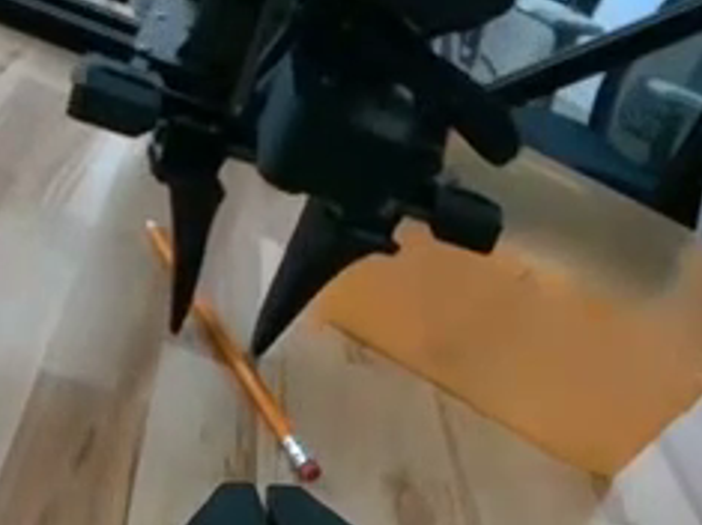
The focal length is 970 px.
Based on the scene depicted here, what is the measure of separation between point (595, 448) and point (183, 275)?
0.21m

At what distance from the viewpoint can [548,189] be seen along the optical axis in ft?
2.28

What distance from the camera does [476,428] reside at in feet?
1.50

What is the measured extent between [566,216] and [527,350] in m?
0.24

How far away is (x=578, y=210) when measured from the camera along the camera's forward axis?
2.243 feet

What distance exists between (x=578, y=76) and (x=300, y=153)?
46.0 cm

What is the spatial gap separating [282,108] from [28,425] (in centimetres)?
14.0

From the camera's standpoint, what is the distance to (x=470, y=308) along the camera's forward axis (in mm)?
463

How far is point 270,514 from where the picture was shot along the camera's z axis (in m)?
0.09

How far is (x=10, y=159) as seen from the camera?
1.592ft

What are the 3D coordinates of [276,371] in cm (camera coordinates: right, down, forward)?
(-3.3, 4.8, 42.0)

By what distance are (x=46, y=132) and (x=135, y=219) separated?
9.3 centimetres

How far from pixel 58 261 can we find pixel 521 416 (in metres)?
0.23

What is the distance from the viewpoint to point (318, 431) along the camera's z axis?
39.1 centimetres

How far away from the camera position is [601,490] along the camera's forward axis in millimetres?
458

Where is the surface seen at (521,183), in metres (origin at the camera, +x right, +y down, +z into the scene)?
(0.113, -0.052, 0.702)

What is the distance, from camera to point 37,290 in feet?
1.26

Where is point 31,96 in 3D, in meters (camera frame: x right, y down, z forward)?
(-0.193, -0.100, 0.574)
